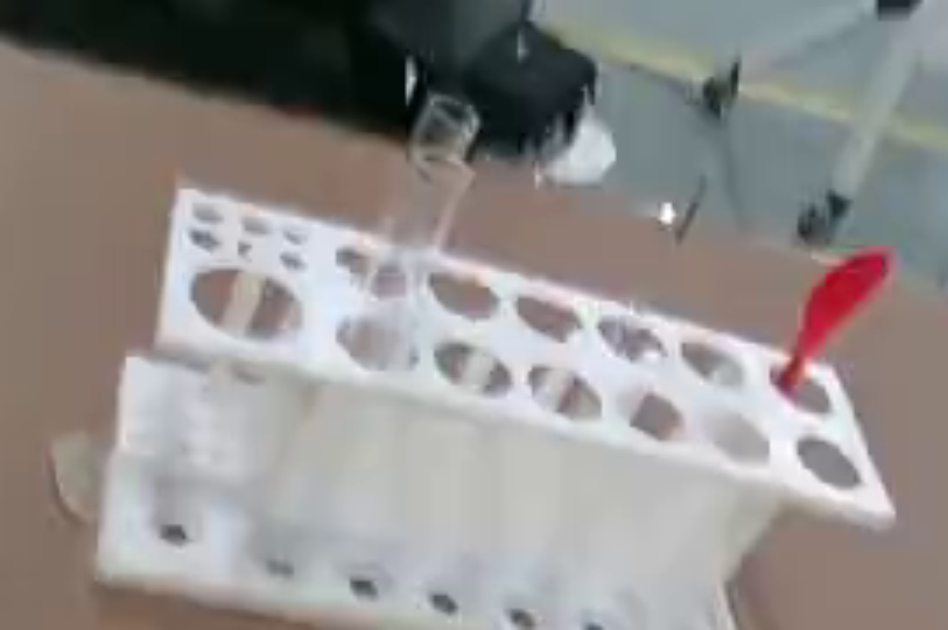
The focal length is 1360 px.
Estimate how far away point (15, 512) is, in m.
0.414
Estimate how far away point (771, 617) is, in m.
0.500
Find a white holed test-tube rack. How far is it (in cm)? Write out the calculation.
Position in the image: (463, 491)
Edge pixels: (121, 379), (783, 512)
Apparent size = sqrt((783 - 121)^2 + (512 - 379)^2) = 675 px
Actual size ≈ 21.8 cm
Distance from the camera = focal length * actual size / apparent size = 1360 * 21.8 / 675 = 43.9 cm
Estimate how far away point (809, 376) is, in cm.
43.7
